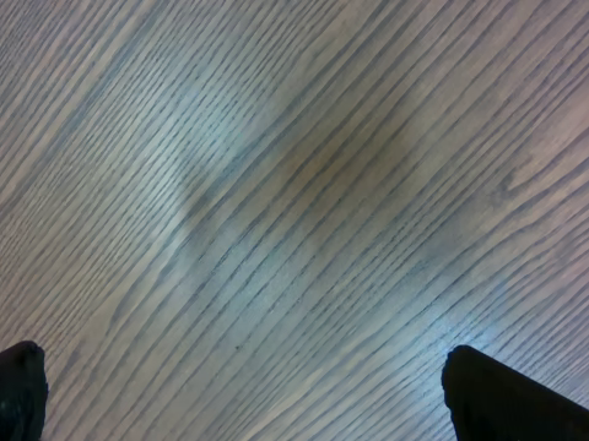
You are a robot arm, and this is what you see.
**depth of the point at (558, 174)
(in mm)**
About 230 mm

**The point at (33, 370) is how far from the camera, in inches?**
About 3 in

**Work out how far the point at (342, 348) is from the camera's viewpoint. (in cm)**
About 25 cm

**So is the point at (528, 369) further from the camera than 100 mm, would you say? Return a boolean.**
True

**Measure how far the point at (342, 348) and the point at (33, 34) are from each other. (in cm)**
About 25 cm

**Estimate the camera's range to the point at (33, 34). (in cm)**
About 20 cm

